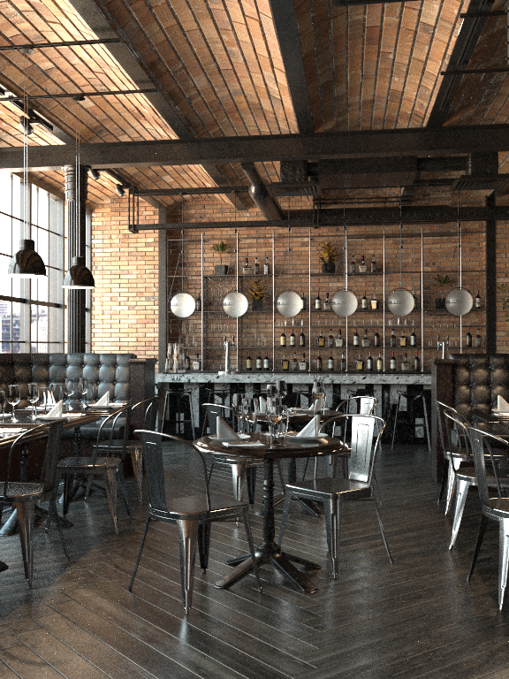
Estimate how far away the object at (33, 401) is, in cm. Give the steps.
Edges: (33, 382), (34, 419)
True size ≈ 27.4 cm
Size in pixels = √((34 - 33)² + (419 - 382)²) = 37 px
Focal length ≈ 780 px
Depth = focal length × true size / size in pixels = 780 × 27.4 / 37 = 577.6 cm
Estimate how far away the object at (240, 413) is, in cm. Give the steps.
Edges: (239, 393), (243, 433)
True size ≈ 22.8 cm
Size in pixels = √((243 - 239)² + (433 - 393)²) = 40 px
Depth = focal length × true size / size in pixels = 780 × 22.8 / 40 = 444.6 cm
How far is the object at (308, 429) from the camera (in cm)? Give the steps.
Edges: (292, 436), (327, 436)
True size ≈ 19.6 cm
Size in pixels = 327 - 292 = 35 px
Depth = focal length × true size / size in pixels = 780 × 19.6 / 35 = 436.8 cm
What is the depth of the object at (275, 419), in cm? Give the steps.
Edges: (270, 396), (272, 444)
True size ≈ 25.5 cm
Size in pixels = √((272 - 270)² + (444 - 396)²) = 48 px
Depth = focal length × true size / size in pixels = 780 × 25.5 / 48 = 414.4 cm
